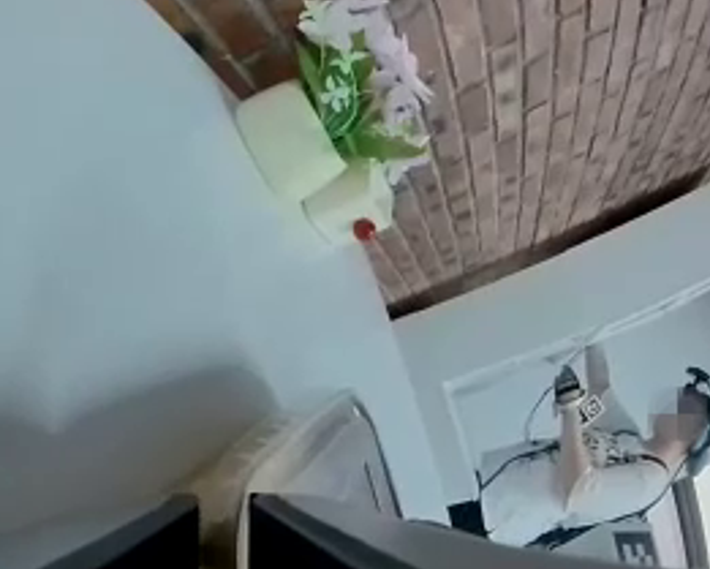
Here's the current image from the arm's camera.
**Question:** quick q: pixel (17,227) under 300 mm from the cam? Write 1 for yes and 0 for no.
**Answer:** 1

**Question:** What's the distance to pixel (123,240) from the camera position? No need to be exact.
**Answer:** about 171 mm

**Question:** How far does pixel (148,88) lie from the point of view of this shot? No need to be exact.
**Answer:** about 244 mm

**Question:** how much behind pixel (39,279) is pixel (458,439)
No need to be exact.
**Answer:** about 1099 mm

